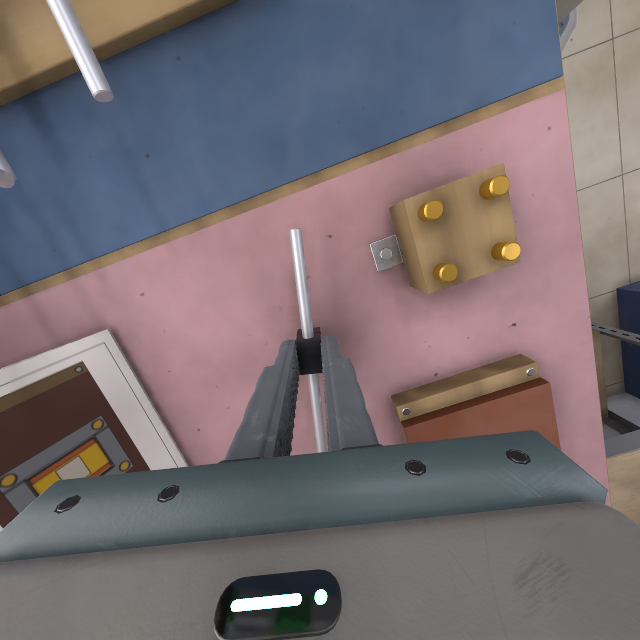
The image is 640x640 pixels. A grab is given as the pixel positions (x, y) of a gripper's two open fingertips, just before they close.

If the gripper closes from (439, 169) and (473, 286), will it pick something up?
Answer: Yes

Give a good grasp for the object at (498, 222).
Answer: [[422, 179], [483, 280]]

